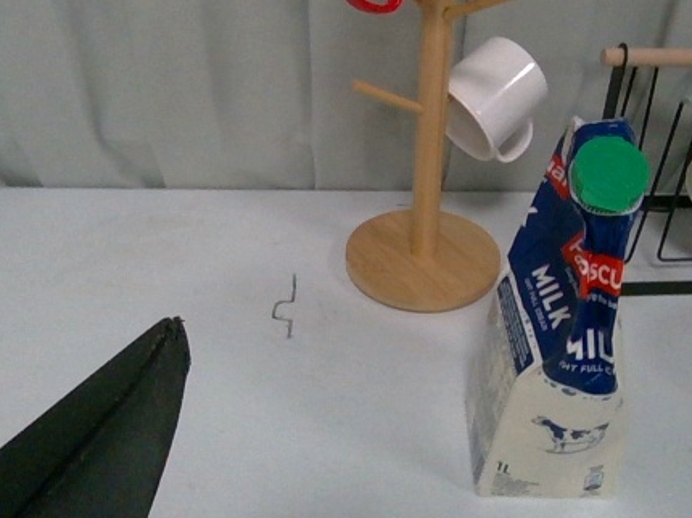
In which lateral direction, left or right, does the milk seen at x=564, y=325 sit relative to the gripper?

Right

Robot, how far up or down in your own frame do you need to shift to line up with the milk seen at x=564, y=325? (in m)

Down: 0.120 m

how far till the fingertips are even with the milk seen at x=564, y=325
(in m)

0.133 m

